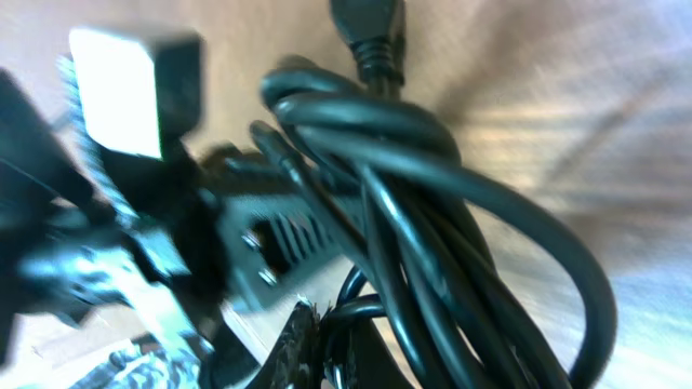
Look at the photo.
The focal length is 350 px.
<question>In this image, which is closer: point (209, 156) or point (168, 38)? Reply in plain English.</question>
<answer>point (168, 38)</answer>
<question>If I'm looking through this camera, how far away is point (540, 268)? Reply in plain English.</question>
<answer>6.4 inches.</answer>
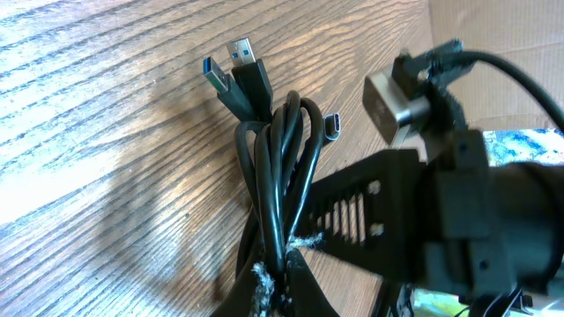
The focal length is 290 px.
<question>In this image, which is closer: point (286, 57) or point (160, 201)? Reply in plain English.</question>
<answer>point (160, 201)</answer>
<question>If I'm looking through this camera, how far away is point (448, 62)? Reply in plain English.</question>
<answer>6.5 inches.</answer>
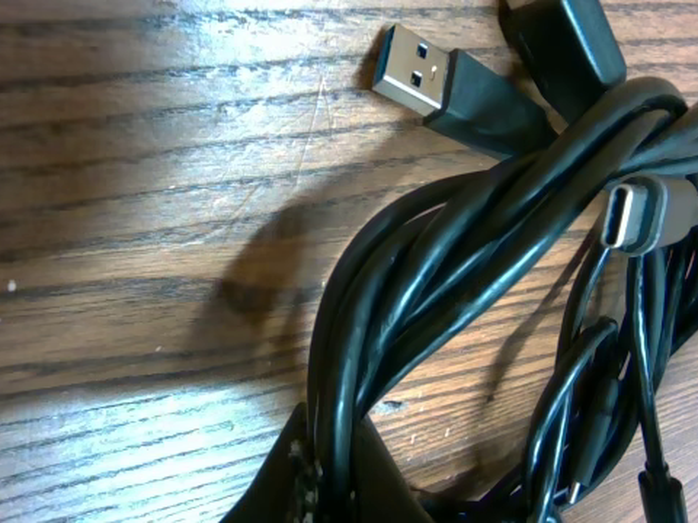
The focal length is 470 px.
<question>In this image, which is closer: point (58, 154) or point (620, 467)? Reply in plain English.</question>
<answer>point (58, 154)</answer>
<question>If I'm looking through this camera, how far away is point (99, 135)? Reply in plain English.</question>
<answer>2.8 inches.</answer>
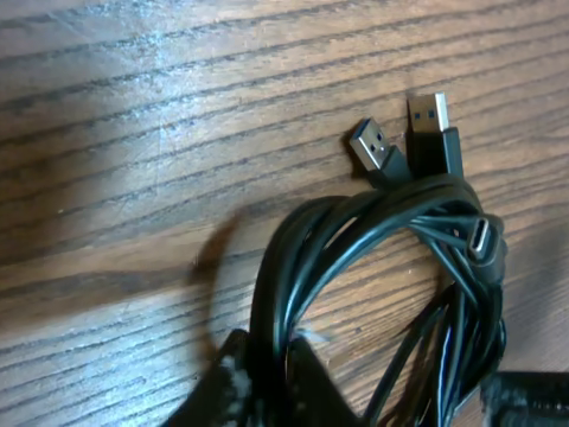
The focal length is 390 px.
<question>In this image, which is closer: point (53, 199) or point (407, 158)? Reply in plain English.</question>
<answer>point (53, 199)</answer>
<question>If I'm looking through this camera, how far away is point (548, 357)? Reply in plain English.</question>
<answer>9.7 inches.</answer>
